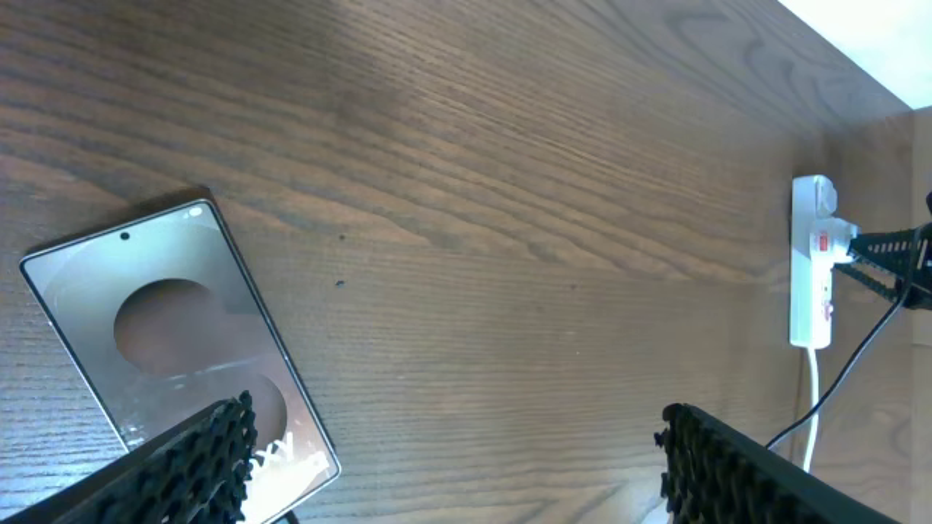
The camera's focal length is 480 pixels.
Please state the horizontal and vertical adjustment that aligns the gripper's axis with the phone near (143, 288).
147 mm to the left, 32 mm down

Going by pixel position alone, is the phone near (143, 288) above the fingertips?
yes

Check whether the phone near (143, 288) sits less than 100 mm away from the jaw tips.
no

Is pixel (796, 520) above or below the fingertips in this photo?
below

